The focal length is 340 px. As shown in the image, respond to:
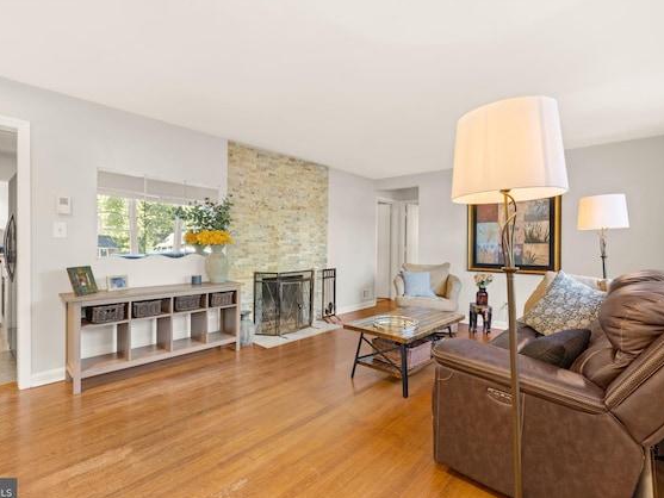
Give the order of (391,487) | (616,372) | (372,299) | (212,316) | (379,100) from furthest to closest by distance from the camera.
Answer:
(372,299) > (212,316) > (379,100) > (391,487) > (616,372)

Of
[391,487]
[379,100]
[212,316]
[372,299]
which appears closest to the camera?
[391,487]

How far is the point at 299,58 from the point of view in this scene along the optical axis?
2.28 meters

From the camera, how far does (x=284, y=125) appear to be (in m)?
3.56

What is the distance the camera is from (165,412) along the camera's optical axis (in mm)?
2327

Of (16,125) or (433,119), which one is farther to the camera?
(433,119)

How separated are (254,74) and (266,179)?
213cm

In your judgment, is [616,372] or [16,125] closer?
[616,372]

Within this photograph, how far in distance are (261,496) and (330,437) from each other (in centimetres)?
61

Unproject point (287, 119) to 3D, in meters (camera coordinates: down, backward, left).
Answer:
(-1.30, -3.39, 0.45)

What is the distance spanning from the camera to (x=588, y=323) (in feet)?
7.55

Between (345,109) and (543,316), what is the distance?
2362 millimetres

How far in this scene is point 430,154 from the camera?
4.72 metres

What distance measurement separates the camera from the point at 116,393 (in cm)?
259

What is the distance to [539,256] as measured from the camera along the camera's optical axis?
15.4 feet

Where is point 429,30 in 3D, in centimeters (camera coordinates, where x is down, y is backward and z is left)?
(-126, -198, -56)

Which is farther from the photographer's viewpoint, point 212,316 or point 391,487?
point 212,316

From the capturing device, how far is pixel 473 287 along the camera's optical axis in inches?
207

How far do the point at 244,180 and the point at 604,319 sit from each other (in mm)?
3786

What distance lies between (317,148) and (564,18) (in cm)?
294

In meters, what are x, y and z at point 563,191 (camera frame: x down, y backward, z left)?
(-0.20, -1.21, -0.79)

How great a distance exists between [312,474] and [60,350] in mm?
2488

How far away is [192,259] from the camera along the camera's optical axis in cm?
373
